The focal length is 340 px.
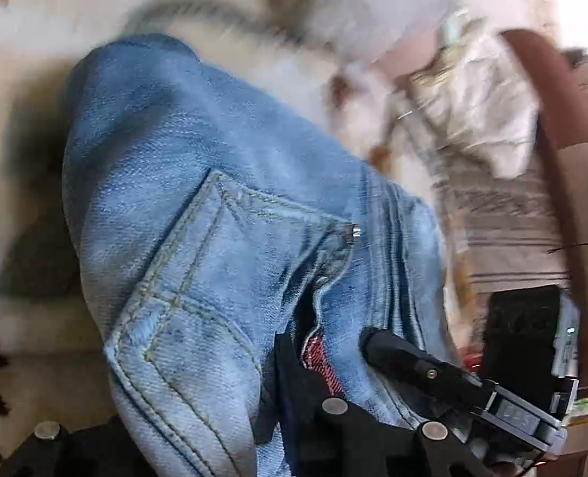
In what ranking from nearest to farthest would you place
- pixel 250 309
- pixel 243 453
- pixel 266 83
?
pixel 243 453 < pixel 250 309 < pixel 266 83

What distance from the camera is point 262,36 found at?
10.77 inches

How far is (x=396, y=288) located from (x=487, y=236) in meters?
0.574

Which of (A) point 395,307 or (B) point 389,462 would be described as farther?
(A) point 395,307

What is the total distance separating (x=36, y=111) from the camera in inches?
4.24

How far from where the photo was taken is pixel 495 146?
2.108 feet

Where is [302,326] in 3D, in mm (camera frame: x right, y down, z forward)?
(4, 34, 127)

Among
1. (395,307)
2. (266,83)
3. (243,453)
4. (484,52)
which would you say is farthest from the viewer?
(484,52)

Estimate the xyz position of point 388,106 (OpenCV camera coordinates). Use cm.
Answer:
(17.0, -22.8, 53.3)

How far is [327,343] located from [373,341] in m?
0.031

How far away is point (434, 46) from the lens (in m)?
0.533

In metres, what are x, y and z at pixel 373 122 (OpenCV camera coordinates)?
(0.113, -0.159, 0.432)

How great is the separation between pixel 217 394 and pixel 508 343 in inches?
8.67

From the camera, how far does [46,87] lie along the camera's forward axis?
11.3 cm

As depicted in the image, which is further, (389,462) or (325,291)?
(325,291)

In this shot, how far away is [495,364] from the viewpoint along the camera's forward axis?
197 mm

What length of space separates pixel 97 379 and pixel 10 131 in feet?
0.366

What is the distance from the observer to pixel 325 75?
13.59 inches

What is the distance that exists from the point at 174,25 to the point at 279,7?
153 millimetres

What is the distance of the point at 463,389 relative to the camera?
139 mm

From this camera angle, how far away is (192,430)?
6.0 cm

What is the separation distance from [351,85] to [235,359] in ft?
1.313
